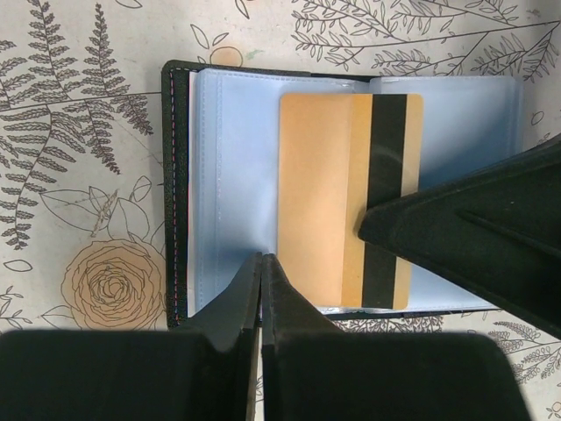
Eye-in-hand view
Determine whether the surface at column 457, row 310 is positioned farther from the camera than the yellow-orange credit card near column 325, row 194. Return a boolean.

True

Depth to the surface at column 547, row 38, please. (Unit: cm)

18.1 cm.

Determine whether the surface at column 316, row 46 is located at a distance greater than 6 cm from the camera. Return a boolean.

True

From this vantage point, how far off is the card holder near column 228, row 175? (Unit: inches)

5.8 in.

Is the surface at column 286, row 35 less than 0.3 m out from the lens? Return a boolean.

True

